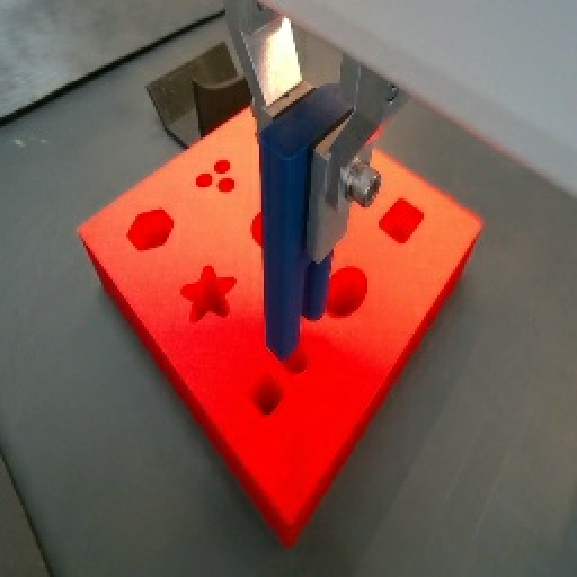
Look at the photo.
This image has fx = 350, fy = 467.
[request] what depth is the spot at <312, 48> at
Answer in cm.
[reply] 52.4 cm.
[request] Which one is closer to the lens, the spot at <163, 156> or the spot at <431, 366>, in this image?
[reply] The spot at <431, 366>.
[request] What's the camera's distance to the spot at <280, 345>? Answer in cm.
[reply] 17.2 cm.
